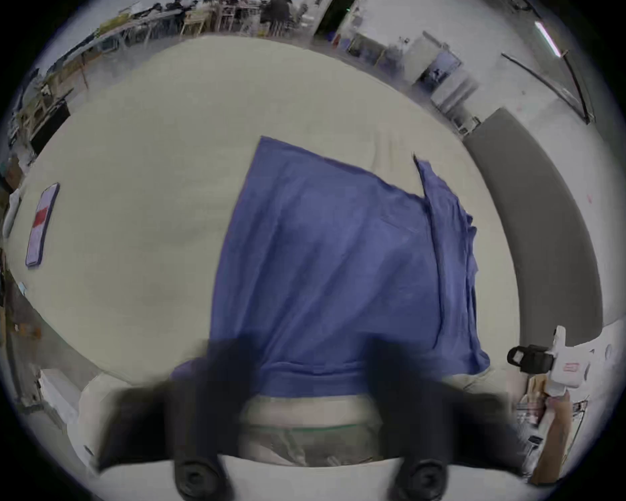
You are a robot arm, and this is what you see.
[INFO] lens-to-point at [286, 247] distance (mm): 240
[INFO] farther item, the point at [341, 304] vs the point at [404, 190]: point at [404, 190]
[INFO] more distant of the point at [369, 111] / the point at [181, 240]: point at [369, 111]
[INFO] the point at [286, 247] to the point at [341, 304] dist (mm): 102
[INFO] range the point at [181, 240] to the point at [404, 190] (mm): 419
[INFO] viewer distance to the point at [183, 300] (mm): 178
